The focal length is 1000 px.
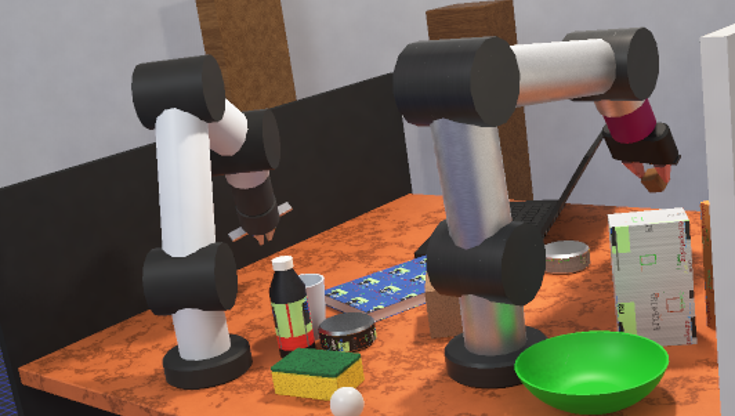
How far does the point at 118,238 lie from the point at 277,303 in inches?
16.52

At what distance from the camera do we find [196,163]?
1431 millimetres

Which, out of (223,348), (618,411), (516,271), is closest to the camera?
(618,411)

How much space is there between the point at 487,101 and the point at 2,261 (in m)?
0.840

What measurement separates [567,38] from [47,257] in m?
0.899

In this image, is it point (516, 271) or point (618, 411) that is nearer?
point (618, 411)

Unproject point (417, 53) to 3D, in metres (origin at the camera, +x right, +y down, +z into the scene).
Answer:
(0.061, -0.188, 1.225)

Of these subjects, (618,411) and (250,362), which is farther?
(250,362)

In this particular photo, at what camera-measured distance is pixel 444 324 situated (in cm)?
146.9

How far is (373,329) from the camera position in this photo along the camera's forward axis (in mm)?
1487

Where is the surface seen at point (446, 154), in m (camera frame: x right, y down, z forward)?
(0.098, -0.066, 1.236)

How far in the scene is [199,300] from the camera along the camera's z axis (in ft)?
4.595

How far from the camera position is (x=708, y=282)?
1.353 m

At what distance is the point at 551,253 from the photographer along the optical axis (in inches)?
65.60

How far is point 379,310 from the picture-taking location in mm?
1578

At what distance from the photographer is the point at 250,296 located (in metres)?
1.788

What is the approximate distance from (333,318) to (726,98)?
882 millimetres

